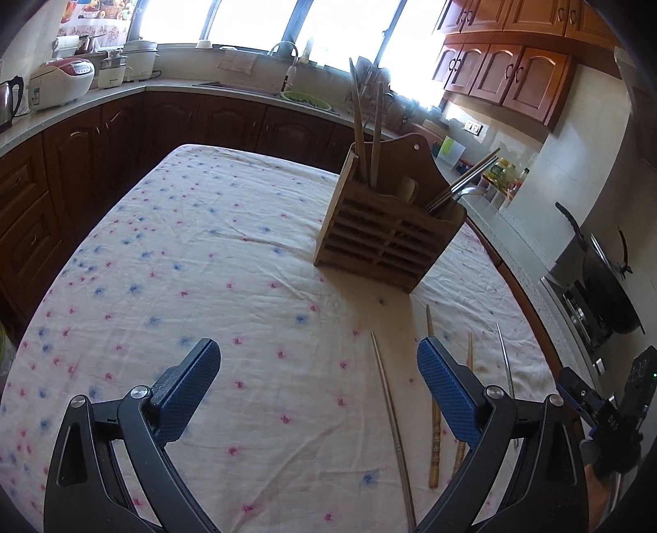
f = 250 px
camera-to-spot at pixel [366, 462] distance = 16 cm
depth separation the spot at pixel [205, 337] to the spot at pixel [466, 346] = 10 cm
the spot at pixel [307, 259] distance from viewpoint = 31 cm
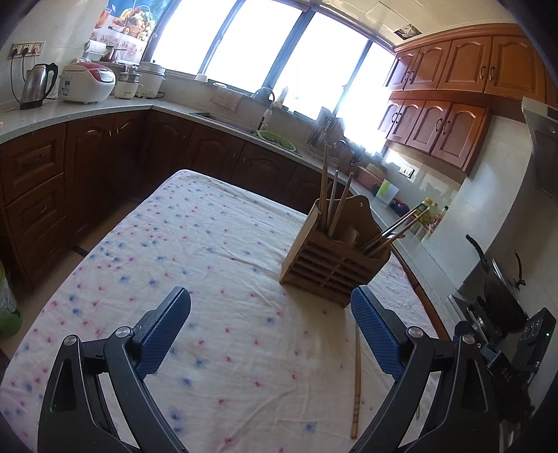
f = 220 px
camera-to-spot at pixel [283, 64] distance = 156 cm
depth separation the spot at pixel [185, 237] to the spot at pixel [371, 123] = 141 cm
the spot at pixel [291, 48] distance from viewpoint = 147 cm
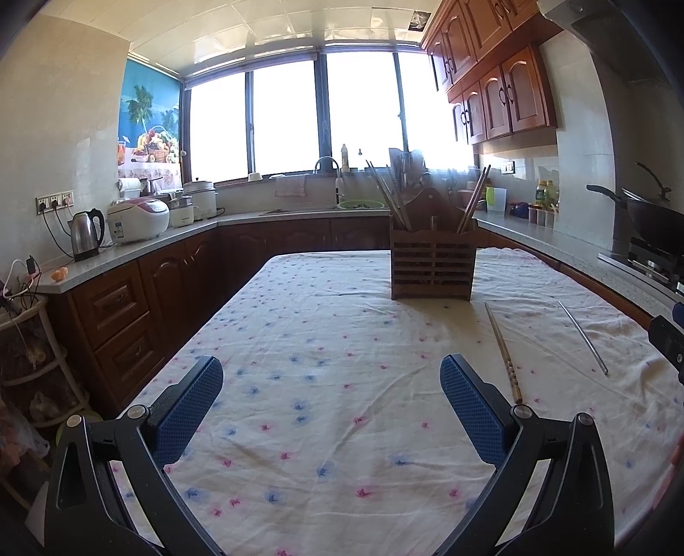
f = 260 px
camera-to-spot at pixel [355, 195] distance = 190 cm
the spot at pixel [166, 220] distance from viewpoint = 115 cm
